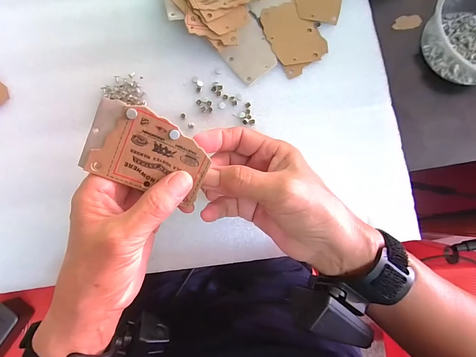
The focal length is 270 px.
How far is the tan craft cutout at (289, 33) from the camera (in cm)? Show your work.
Edge pixels: (278, 5), (308, 63)
Real size ≈ 7.1 cm
Size in pixels = √((308 - 278)² + (63 - 5)²) = 65 px
Depth = focal length · real size / size in pixels = 270 · 7.1 / 65 = 29.5 cm
